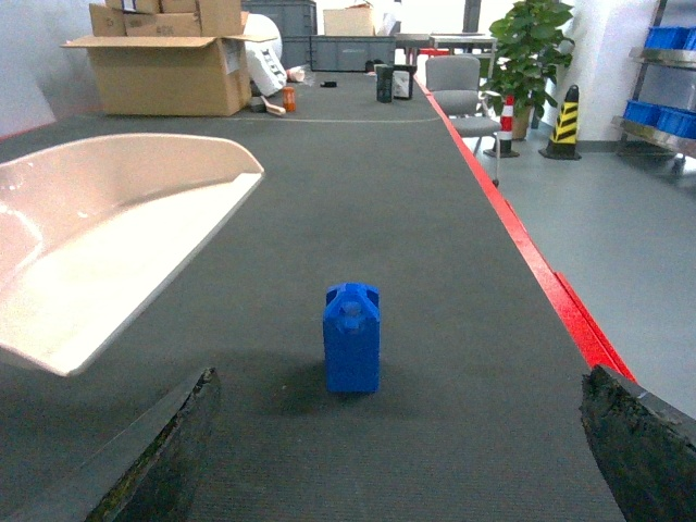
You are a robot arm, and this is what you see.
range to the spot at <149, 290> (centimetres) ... 29.8
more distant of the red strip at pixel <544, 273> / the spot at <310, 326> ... red strip at pixel <544, 273>
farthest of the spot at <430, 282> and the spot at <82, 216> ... spot at <430, 282>
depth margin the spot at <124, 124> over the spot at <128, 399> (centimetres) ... 100.7
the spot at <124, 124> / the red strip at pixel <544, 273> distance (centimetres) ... 136.3
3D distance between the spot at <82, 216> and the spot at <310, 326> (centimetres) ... 24.5
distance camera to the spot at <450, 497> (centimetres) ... 29.6
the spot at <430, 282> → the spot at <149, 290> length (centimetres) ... 34.7
